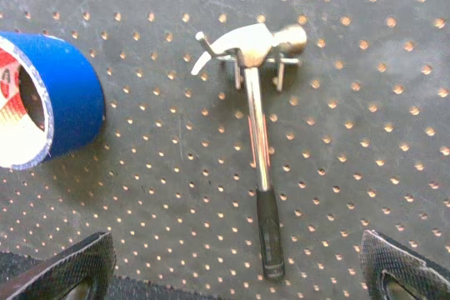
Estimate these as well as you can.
In gripper-forward terms, how far away is the blue tape roll at <58, 67> from the tips? Round it. Answer: 12 centimeters.
Gripper-to-blue tape roll at <58, 67> alignment offset, please. Round it. Answer: Left by 13 centimeters, up by 4 centimeters.
